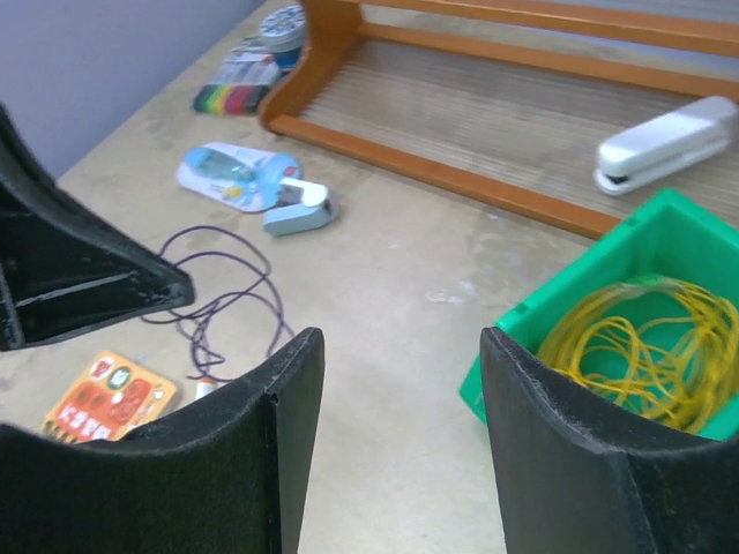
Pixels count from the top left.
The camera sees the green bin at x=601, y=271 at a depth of 29.9 cm.
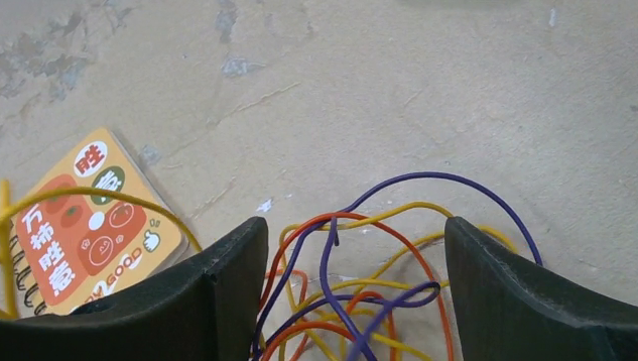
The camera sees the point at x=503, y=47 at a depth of 18.3 cm.
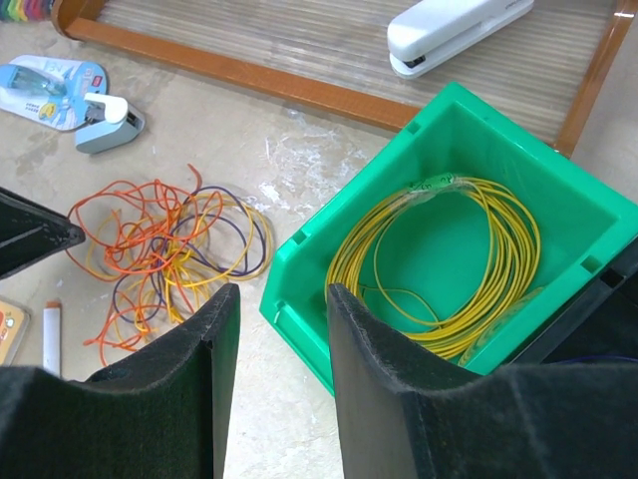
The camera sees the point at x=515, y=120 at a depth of 31.5 cm.
